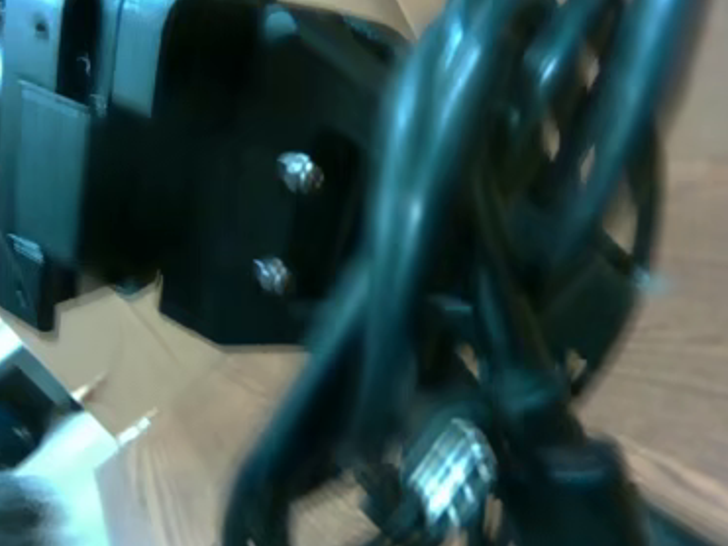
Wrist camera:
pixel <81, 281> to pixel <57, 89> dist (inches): 1.3
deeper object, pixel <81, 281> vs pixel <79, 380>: pixel <79, 380>
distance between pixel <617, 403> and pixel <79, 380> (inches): 28.2
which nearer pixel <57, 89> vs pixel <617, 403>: pixel <57, 89>
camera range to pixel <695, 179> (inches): 28.7
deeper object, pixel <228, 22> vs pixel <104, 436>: pixel <104, 436>
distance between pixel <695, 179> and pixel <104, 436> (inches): 34.0
